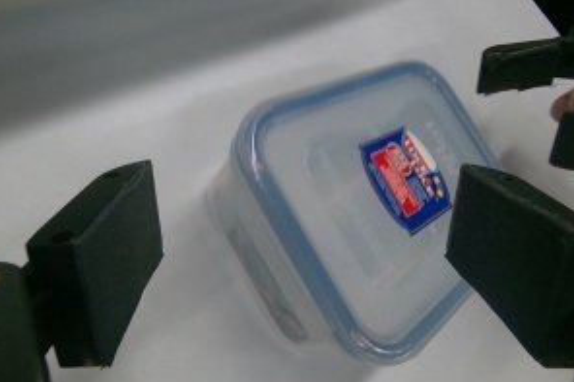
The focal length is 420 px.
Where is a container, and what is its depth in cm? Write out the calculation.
Pixel: (361, 200)
Edges: (301, 92), (435, 334)
Size in pixels = sqrt((435 - 301)**2 + (334 - 92)**2) = 277 px
Real size ~ 9.2 cm
Distance = focal length * real size / size in pixels = 420 * 9.2 / 277 = 13.9 cm
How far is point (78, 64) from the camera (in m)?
0.163
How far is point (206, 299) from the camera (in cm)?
15.4
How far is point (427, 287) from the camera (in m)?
0.140
